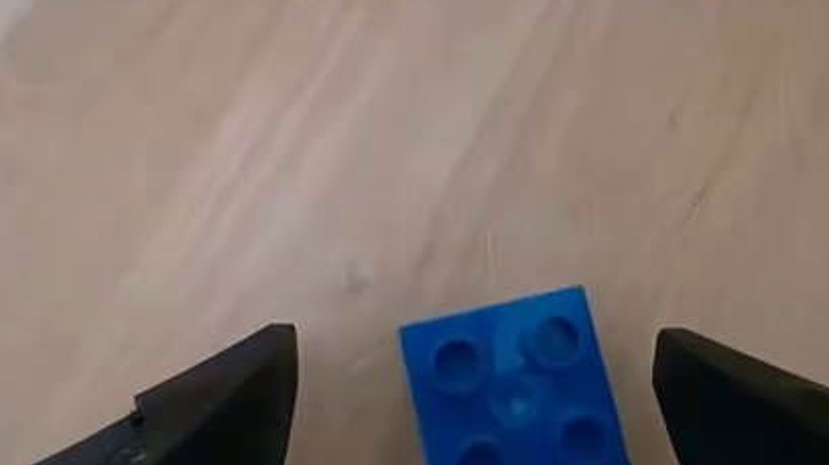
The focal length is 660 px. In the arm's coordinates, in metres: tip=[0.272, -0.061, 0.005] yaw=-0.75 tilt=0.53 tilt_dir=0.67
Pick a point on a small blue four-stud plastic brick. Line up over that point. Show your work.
Small blue four-stud plastic brick: pixel (515, 401)
Spot straight below the gripper: (472, 364)
Gap right in the picture ≈ 0.006 m
Gap up in the picture ≈ -0.005 m
Picture right, in the arm's axes = (cos(yaw), sin(yaw)) = (cos(-0.75), sin(-0.75)) = (0.732, -0.682)
Picture up, in the arm's axes = (-sin(yaw), cos(yaw)) = (0.682, 0.732)
Move = gap right · picture right + gap up · picture up = 0.006 · (0.732, -0.682) + (-0.005) · (0.682, 0.732) = (0.001, -0.008) m
Goal = tip + move = (0.272, -0.061) + (0.001, -0.008) = (0.273, -0.069) m
Distance to move = √(0.001² + (-0.008)²) = 0.008 m
Already lined up (within 0.02 m)? 0.008 < 0.02, so yes
